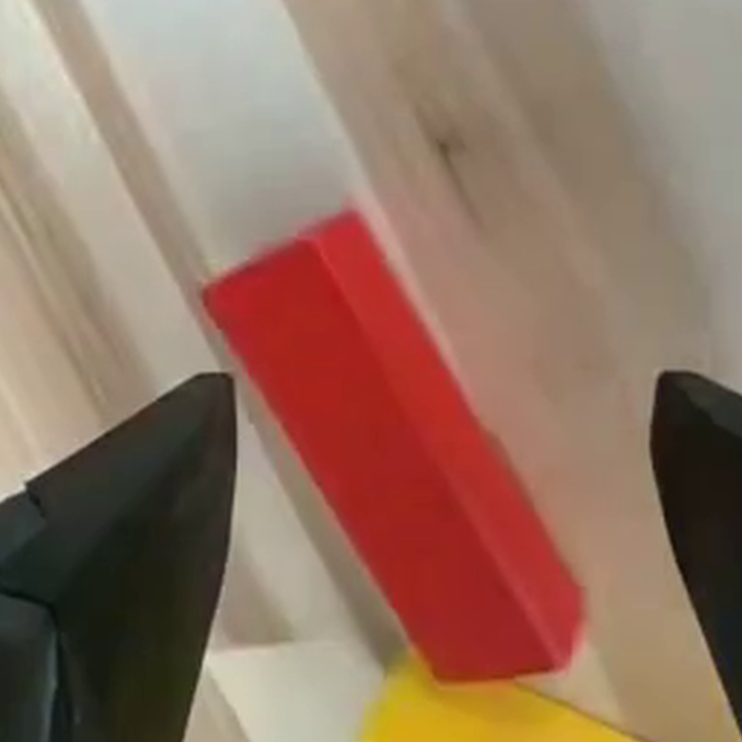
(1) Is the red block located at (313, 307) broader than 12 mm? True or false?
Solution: true
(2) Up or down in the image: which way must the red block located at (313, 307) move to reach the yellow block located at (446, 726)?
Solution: down
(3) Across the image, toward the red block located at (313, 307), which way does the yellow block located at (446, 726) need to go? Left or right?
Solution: left
